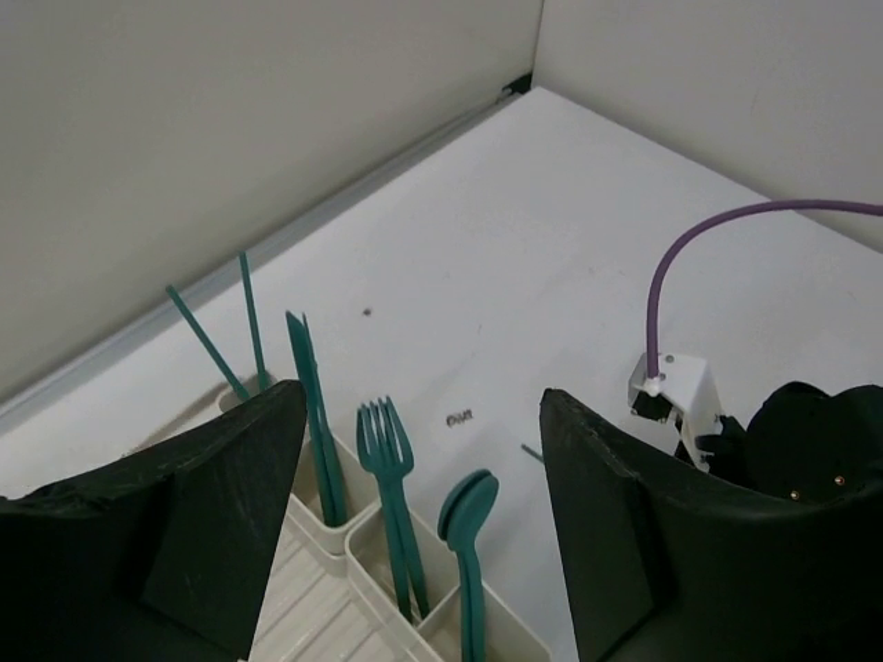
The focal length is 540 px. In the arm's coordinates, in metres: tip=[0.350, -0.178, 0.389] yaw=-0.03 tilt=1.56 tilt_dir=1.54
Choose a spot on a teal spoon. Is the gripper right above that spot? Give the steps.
Teal spoon: at (471, 513)
Going straight down, the gripper lands at: (431, 606)
Error right in the image ≈ 0.020 m
Error up in the image ≈ 0.021 m
Image right, in the arm's axes = (cos(yaw), sin(yaw)) = (cos(-0.03), sin(-0.03)) = (1.000, -0.030)
Image up, in the arm's axes = (-sin(yaw), cos(yaw)) = (0.030, 1.000)
Move = error right × image right + error up × image up = 0.020 × (1.000, -0.030) + 0.021 × (0.030, 1.000) = (0.021, 0.020) m
New position = tip + move = (0.350, -0.178) + (0.021, 0.020) = (0.371, -0.158) m
Length of the move = √(0.021² + 0.020²) = 0.029 m
Lined up (within 0.02 m)? 0.029 ≥ 0.02, so no
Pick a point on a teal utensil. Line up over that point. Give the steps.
Teal utensil: at (369, 448)
Going straight down, the gripper lands at: (431, 606)
Error right in the image ≈ -0.035 m
Error up in the image ≈ 0.056 m
Image right, in the arm's axes = (cos(yaw), sin(yaw)) = (cos(-0.03), sin(-0.03)) = (1.000, -0.030)
Image up, in the arm's axes = (-sin(yaw), cos(yaw)) = (0.030, 1.000)
Move = error right × image right + error up × image up = -0.035 × (1.000, -0.030) + 0.056 × (0.030, 1.000) = (-0.033, 0.057) m
New position = tip + move = (0.350, -0.178) + (-0.033, 0.057) = (0.317, -0.121) m
Length of the move = √((-0.033)² + 0.057²) = 0.066 m
Lined up before moving (within 0.02 m)? 0.066 ≥ 0.02, so no
